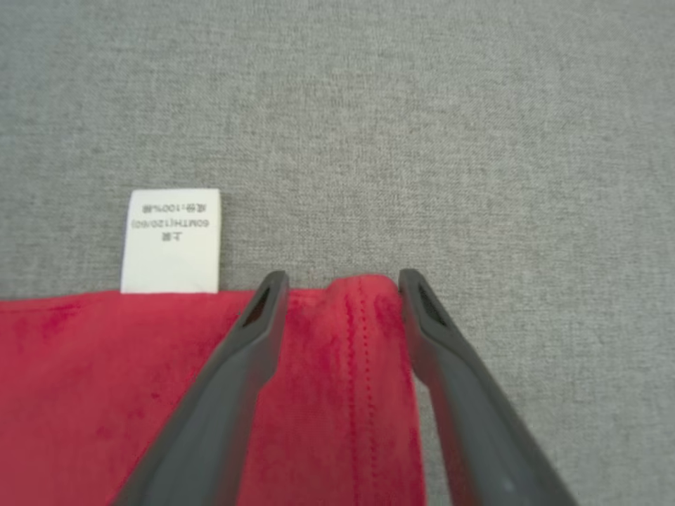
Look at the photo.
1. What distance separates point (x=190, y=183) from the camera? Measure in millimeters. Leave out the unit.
110
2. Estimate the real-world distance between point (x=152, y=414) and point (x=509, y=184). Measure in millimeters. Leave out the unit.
140
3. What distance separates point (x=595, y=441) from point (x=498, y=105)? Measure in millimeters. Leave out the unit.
128
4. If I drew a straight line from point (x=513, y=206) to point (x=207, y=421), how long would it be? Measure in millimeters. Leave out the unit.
121
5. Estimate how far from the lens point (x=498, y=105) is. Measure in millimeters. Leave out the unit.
137
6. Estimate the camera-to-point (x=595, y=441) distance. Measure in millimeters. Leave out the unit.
119
